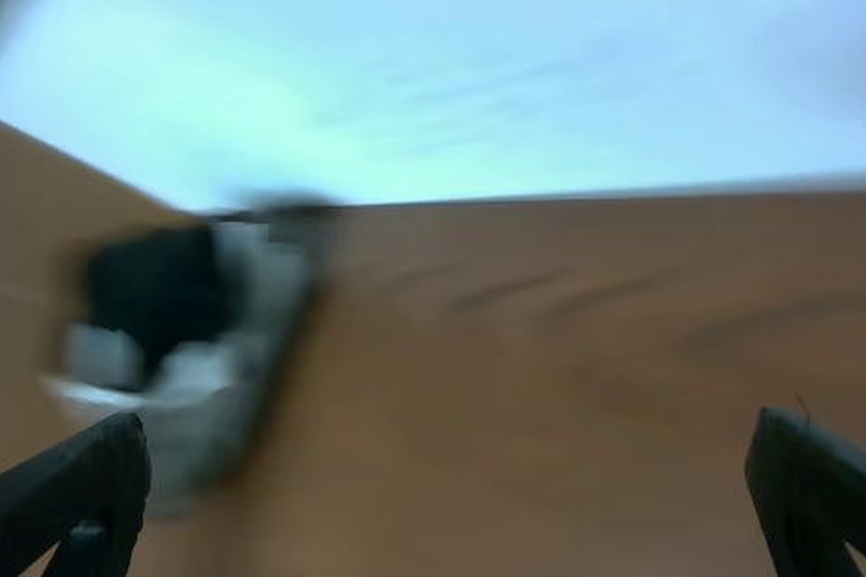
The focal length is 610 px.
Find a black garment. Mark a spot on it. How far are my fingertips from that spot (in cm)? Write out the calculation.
Where the fingertips would meet: pixel (442, 459), depth ≈ 9.5 cm
Black garment: pixel (158, 292), depth ≈ 59.9 cm
Ahead = object depth - fingertip depth = 59.9 - 9.5 = 50.4 cm
Right of the fingertips ≈ -28.1 cm
Down from the fingertips ≈ 2.1 cm
Distance = sqrt(ahead^2 + right^2 + down^2) = sqrt(50.4^2 + (-28.1)^2 + 2.1^2) = 57.7 cm
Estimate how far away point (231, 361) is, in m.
0.597
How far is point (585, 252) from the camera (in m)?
0.454
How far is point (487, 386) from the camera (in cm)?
46.2
